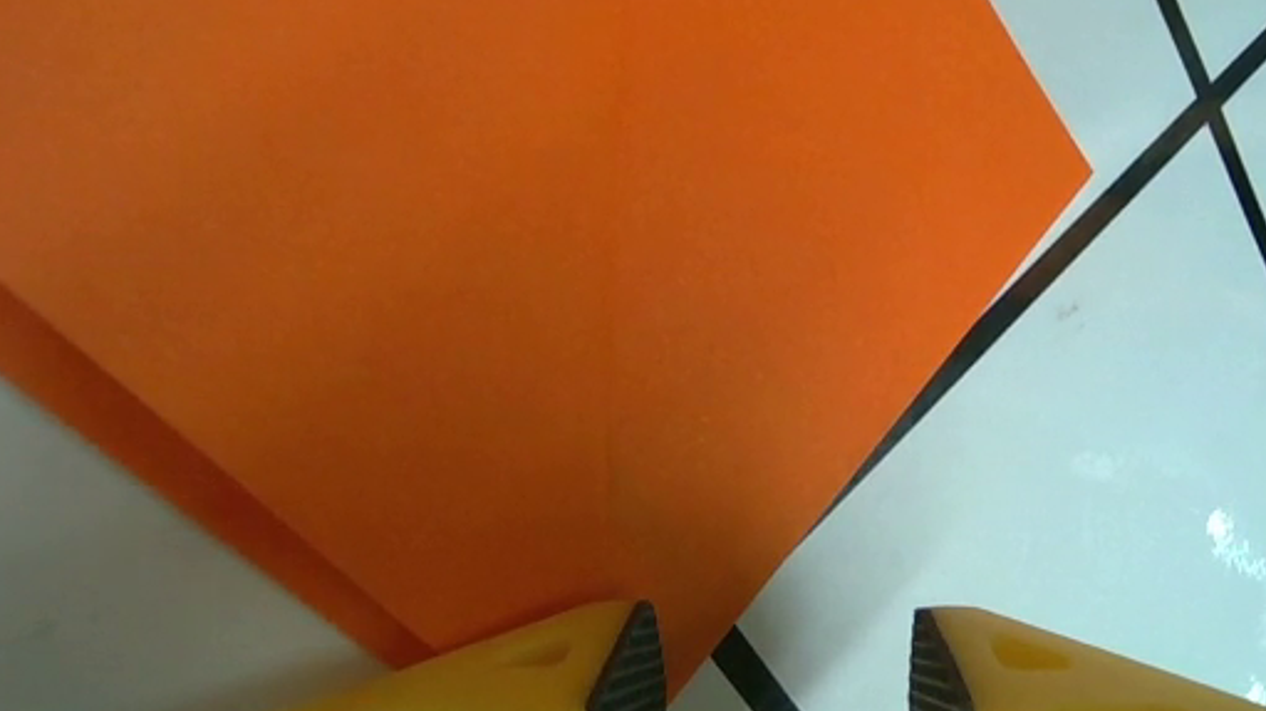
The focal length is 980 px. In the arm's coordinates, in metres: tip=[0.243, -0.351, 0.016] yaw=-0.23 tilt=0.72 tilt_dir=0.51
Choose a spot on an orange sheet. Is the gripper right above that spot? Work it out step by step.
Orange sheet: pixel (516, 127)
Spot straight below the gripper: (736, 624)
Offset right in the image ≈ -0.024 m
Offset up in the image ≈ 0.049 m
Image right, in the arm's axes = (cos(yaw), sin(yaw)) = (cos(-0.23), sin(-0.23)) = (0.974, -0.228)
Image up, in the arm's axes = (-sin(yaw), cos(yaw)) = (0.228, 0.974)
Move = offset right × image right + offset up × image up = -0.024 × (0.974, -0.228) + 0.049 × (0.228, 0.974) = (-0.012, 0.053) m
New position = tip + move = (0.243, -0.351) + (-0.012, 0.053) = (0.231, -0.298) m
Length of the move = √((-0.012)² + 0.053²) = 0.054 m
Lined up (within 0.02 m)? 0.054 ≥ 0.02, so no
